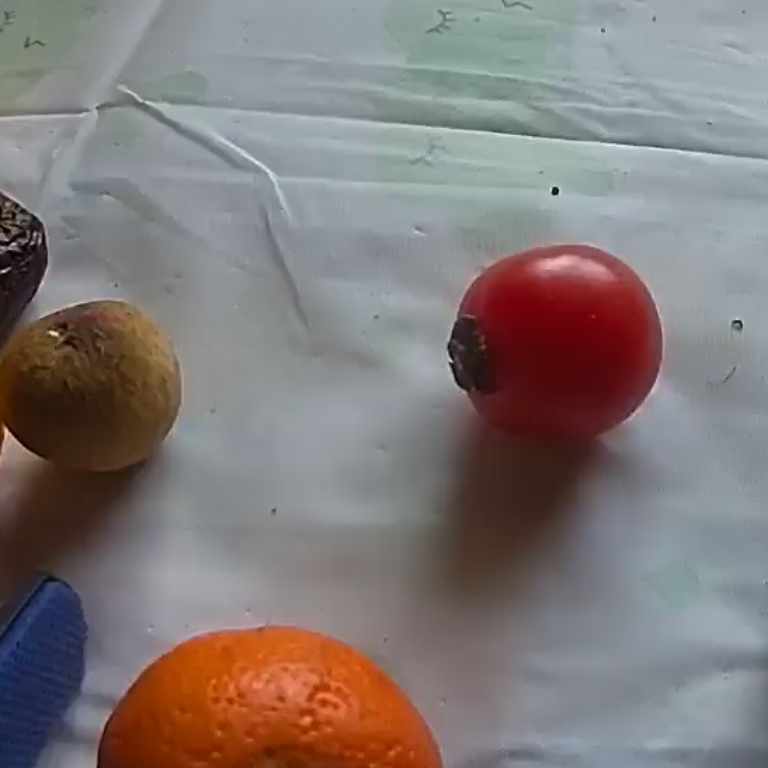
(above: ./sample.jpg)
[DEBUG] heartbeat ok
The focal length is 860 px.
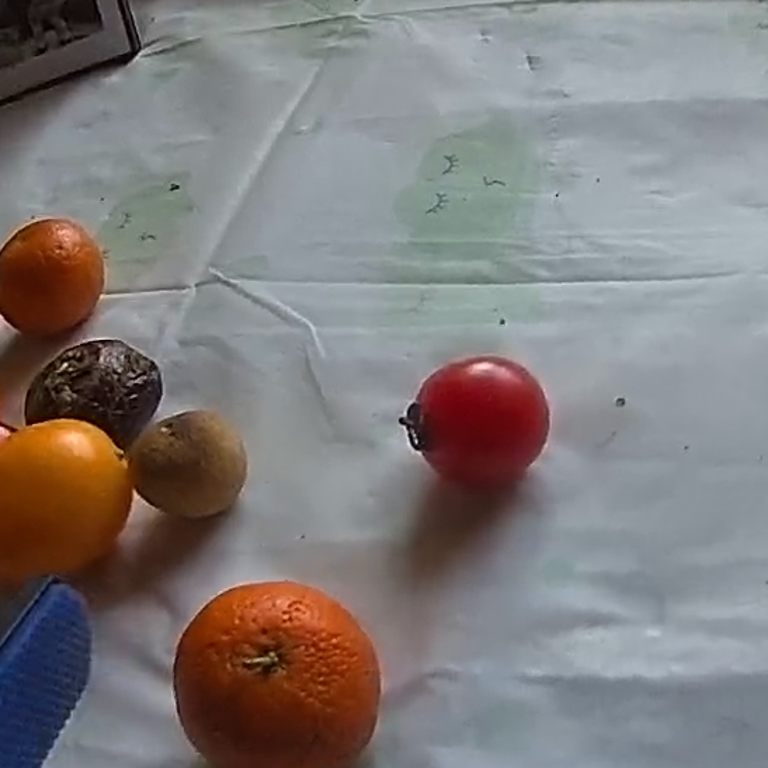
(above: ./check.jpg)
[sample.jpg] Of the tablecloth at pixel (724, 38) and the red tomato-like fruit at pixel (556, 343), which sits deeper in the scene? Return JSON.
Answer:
{"value": "tablecloth"}
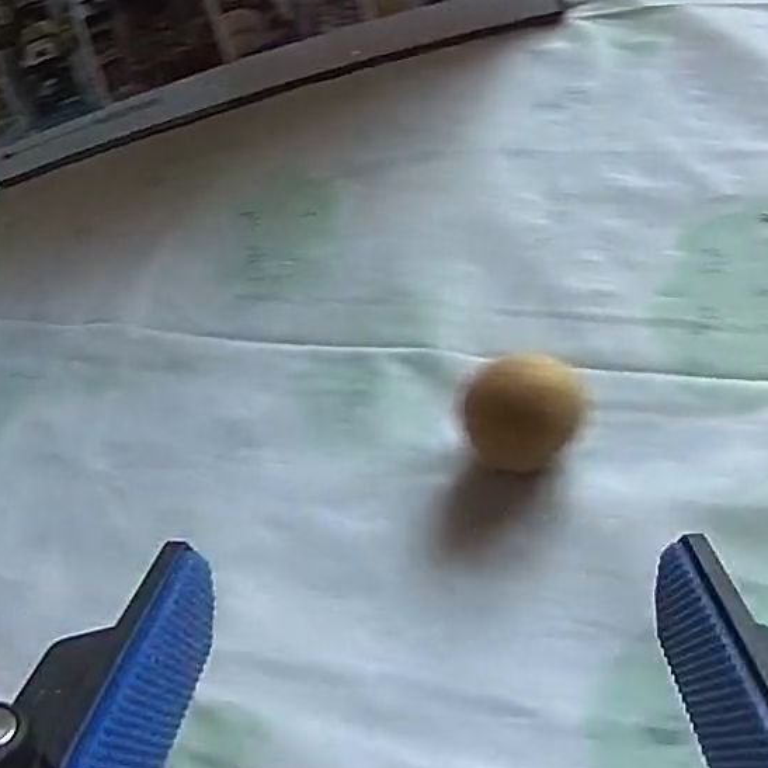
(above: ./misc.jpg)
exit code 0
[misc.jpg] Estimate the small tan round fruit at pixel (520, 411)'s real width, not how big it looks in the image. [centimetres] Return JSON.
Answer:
{"value_cm": 2.8}
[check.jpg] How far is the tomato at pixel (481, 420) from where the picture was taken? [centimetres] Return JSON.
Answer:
{"value_cm": 17.8}
